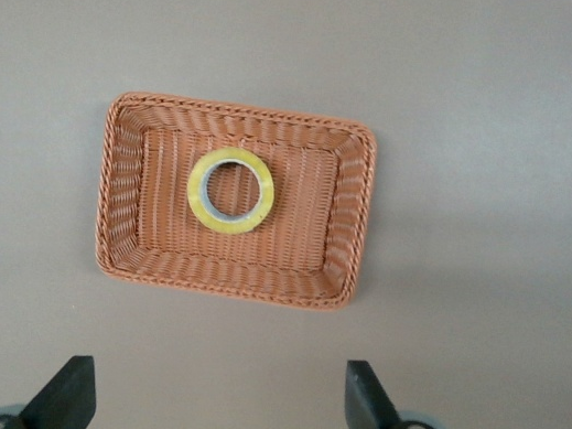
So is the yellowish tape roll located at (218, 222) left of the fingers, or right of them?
left
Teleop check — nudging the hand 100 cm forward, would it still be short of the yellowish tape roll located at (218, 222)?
No.
